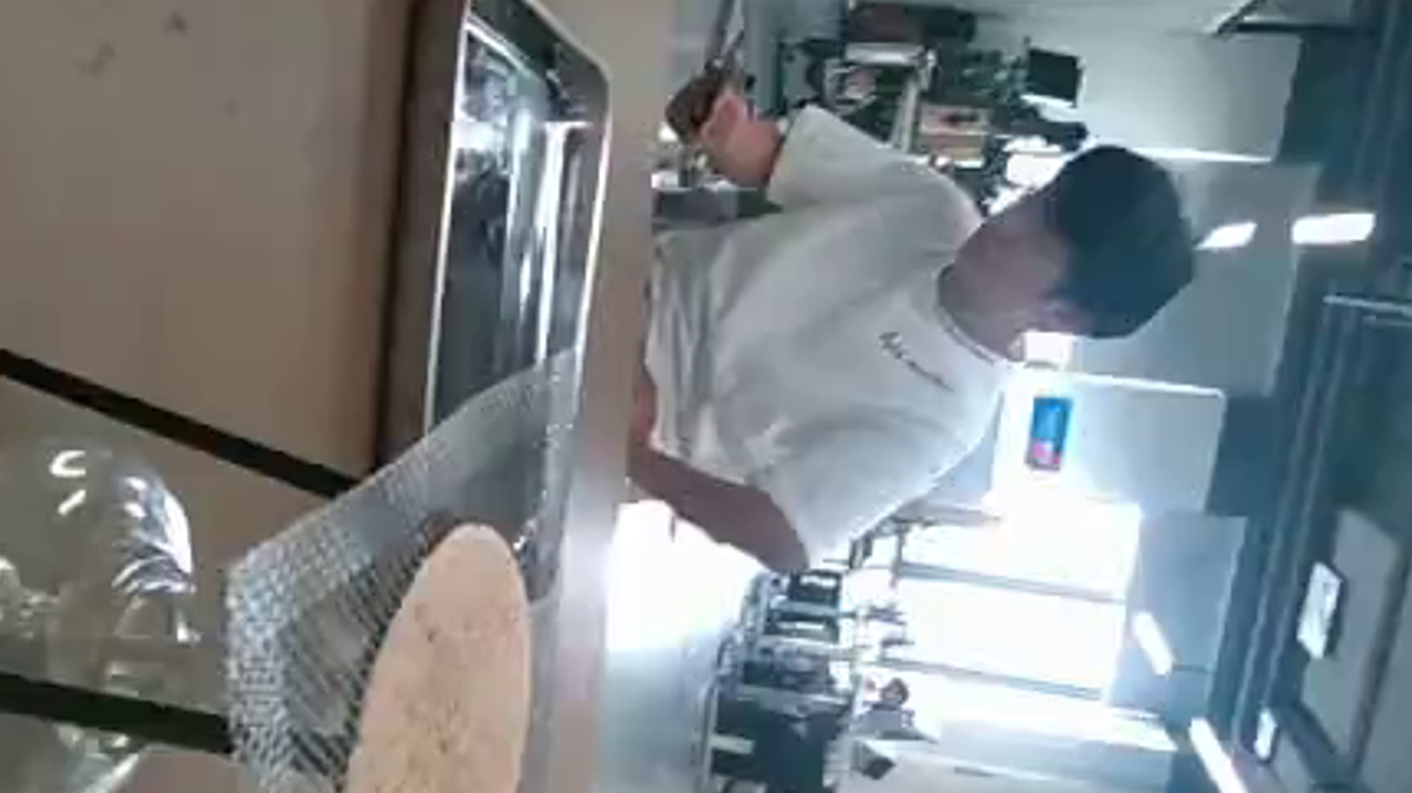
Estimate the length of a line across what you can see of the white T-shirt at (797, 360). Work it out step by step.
Actual size ≈ 46.3 cm
Edges: (689, 459), (970, 206)
Size in the image = √((970 - 689)² + (459 - 206)²) = 378 px
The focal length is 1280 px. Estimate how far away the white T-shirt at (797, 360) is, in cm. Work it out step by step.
Depth = focal length × actual size / size in the image = 1280 × 46.3 / 378 = 156.8 cm
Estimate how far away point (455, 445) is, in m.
0.202
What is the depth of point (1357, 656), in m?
5.186
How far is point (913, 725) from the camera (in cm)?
609.1
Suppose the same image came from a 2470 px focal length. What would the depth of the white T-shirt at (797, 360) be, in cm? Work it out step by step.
Depth = focal length × actual size / size in the image = 2470 × 46.3 / 378 = 302.5 cm
